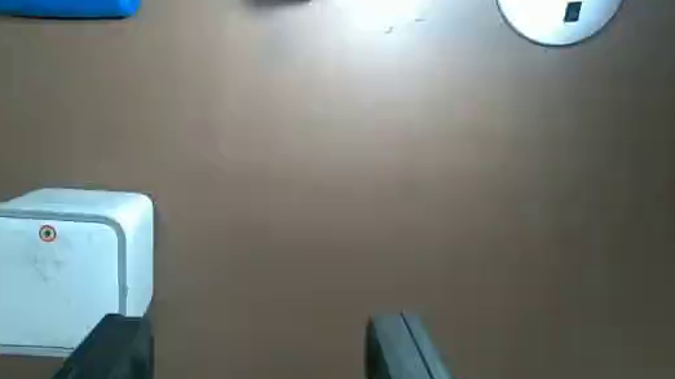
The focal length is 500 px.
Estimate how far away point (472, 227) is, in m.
0.589
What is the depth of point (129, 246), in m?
0.494
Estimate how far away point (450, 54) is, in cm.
55.6
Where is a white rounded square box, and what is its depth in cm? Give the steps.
Pixel: (62, 256)
Edges: (62, 189), (62, 355)
Size in pixels = 355 − 189 = 166 px
Actual size ≈ 17.2 cm
Distance from the camera = focal length × actual size ÷ size in pixels = 500 × 17.2 ÷ 166 = 51.8 cm
